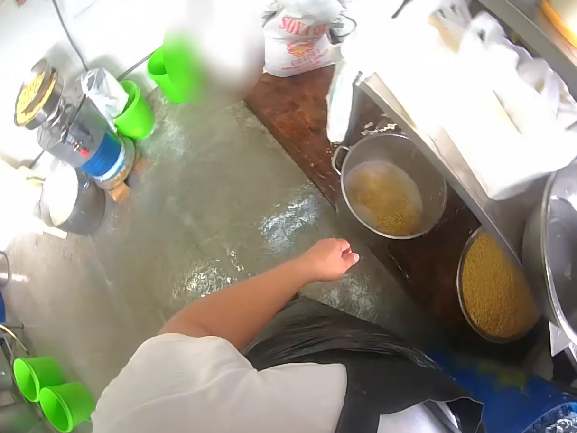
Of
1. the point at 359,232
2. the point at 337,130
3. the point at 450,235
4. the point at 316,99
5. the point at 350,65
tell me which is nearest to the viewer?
the point at 350,65

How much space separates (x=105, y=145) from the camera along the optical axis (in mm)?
1313

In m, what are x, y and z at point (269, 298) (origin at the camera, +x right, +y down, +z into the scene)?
(-0.030, 0.123, 0.432)

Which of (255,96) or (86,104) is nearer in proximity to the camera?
(86,104)

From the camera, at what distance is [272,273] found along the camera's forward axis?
18.19 inches

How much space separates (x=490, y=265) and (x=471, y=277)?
104 mm

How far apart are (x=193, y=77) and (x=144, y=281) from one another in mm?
1211

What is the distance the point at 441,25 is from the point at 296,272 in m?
0.716

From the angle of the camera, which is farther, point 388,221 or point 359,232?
point 359,232

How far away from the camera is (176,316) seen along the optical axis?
0.368 meters

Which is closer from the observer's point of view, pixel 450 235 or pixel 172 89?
pixel 450 235

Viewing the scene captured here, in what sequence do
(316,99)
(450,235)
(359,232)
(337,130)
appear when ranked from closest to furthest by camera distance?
1. (337,130)
2. (450,235)
3. (359,232)
4. (316,99)

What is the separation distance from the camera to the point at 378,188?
129.3cm

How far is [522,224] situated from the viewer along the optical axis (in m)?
0.606

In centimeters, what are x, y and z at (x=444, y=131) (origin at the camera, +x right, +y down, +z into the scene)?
(40.0, -22.5, 65.9)

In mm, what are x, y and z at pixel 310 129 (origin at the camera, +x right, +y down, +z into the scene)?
(107, -448, 1468)

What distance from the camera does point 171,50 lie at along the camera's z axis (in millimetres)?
1461

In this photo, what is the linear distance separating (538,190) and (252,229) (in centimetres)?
128.8

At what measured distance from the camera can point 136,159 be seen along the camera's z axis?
1.591 metres

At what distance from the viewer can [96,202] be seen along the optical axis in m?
1.481

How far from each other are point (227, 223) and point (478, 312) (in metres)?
1.288

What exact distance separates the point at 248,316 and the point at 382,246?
3.516 ft

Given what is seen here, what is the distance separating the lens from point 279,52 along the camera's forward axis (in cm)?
133.4
